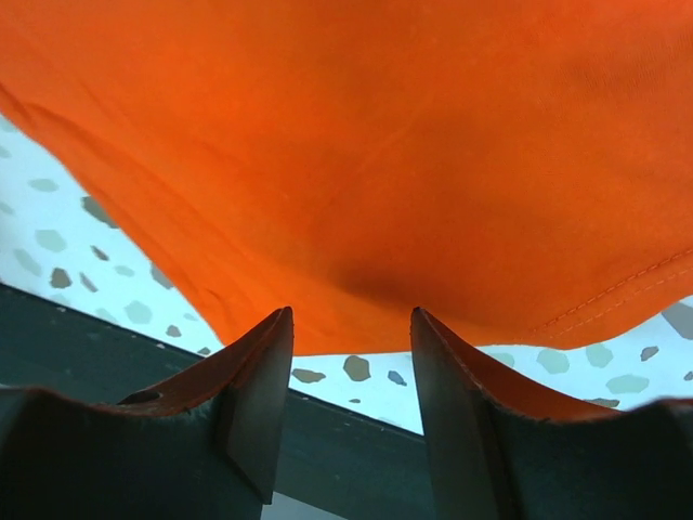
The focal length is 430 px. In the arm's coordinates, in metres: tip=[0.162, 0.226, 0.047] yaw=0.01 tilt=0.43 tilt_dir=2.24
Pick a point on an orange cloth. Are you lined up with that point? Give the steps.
Orange cloth: pixel (378, 141)
Spot straight below the gripper: (371, 275)
Gap right in the picture ≈ 0.002 m
Gap up in the picture ≈ 0.054 m
Picture right, in the arm's axes = (cos(yaw), sin(yaw)) = (cos(0.01), sin(0.01)) = (1.000, 0.010)
Picture up, in the arm's axes = (-sin(yaw), cos(yaw)) = (-0.010, 1.000)
Move = gap right × picture right + gap up × picture up = 0.002 × (1.000, 0.010) + 0.054 × (-0.010, 1.000) = (0.001, 0.054) m
Goal = tip + move = (0.162, 0.226) + (0.001, 0.054) = (0.163, 0.280) m
Distance to move = √(0.001² + 0.054²) = 0.054 m
Lined up (within 0.02 m)? 0.054 ≥ 0.02, so no
